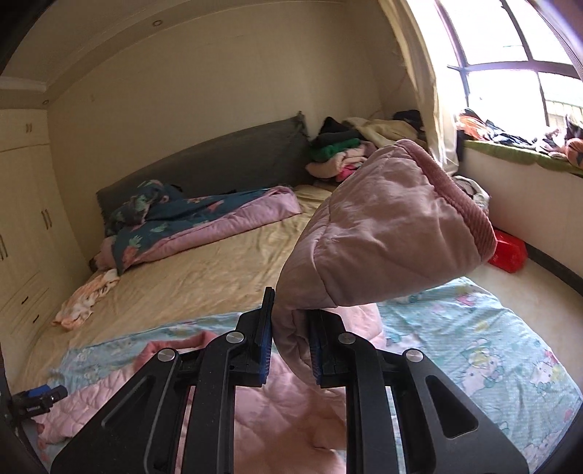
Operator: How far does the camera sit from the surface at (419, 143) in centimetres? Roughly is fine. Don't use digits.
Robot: One hundred thirty-two centimetres.
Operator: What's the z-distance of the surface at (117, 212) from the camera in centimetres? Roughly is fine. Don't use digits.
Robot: One hundred twenty-six centimetres.
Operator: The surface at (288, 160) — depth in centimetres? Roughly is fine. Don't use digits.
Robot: One hundred eighty-four centimetres.
